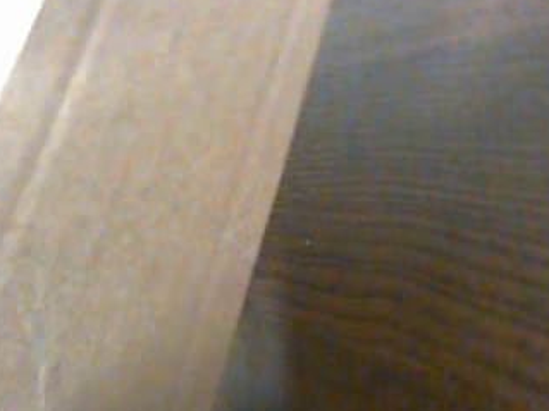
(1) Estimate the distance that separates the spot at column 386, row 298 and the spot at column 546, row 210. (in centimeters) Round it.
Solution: 5 centimeters.
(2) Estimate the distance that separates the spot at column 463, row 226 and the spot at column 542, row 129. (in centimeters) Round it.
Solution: 3 centimeters.
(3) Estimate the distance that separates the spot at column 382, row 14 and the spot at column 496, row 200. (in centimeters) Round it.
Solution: 10 centimeters.
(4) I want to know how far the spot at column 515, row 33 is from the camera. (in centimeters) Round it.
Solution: 17 centimeters.
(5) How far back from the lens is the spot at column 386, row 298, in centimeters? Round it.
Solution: 18 centimeters.
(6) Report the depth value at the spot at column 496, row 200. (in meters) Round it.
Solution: 0.16 meters.
